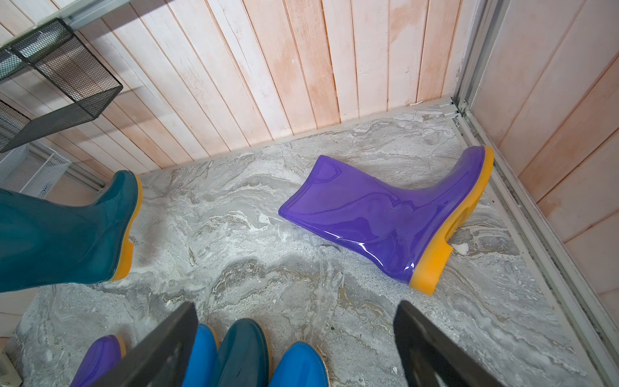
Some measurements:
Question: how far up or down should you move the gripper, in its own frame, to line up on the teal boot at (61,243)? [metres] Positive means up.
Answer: -0.123

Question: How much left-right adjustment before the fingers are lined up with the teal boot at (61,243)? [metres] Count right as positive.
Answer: -0.354

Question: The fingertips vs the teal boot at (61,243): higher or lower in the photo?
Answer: lower

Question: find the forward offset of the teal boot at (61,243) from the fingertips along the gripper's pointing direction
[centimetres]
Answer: 19.0

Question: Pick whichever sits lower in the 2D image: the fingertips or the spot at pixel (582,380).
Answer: the spot at pixel (582,380)

